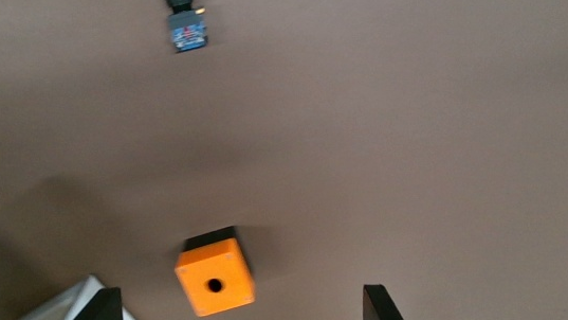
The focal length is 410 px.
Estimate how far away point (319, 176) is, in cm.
52.4
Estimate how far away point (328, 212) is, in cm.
54.1
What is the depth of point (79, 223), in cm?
53.7
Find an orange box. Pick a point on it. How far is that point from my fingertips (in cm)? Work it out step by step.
Where the fingertips would meet: pixel (243, 293), depth ~ 16.4 cm
Orange box: pixel (212, 268), depth ~ 49.1 cm
Ahead = object depth - fingertip depth = 49.1 - 16.4 = 32.7 cm
Right of the fingertips ~ -5.9 cm
Down from the fingertips ~ 9.0 cm
Total distance = sqrt(ahead**2 + right**2 + down**2) = sqrt(32.7**2 + (-5.9)**2 + 9.0**2) = 34.4 cm
